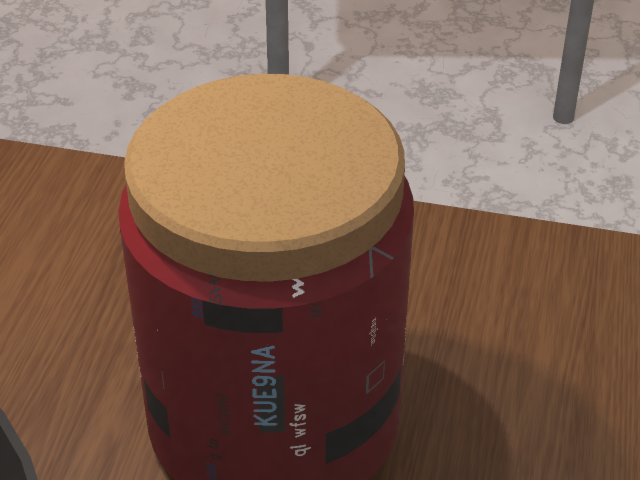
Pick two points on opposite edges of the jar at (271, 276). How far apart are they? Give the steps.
Physical span ≈ 8.4 cm
Edges: (127, 276), (409, 276)
Apparent span = 409 - 127 = 282 px
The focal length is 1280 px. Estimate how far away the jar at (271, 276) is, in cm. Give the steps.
Depth = focal length * physical span / apparent span = 1280 * 8.4 / 282 = 38.1 cm
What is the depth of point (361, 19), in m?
1.88
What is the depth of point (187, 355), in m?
0.37
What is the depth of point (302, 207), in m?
0.35
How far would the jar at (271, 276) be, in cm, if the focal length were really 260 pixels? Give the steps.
Depth = focal length * physical span / apparent span = 260 * 8.4 / 282 = 7.7 cm
